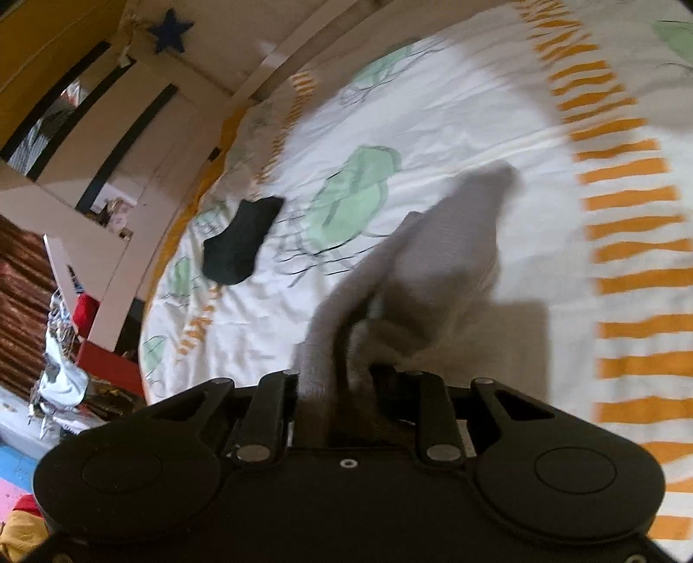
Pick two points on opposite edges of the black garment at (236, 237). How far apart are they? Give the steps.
Actual span ≈ 21.8 cm
Edge pixels: (217, 283), (253, 200)
Span in pixels = √((253 − 217)² + (283 − 200)²) = 90 px
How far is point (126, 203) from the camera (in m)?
1.03
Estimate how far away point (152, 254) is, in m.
1.03
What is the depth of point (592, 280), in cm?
19.2
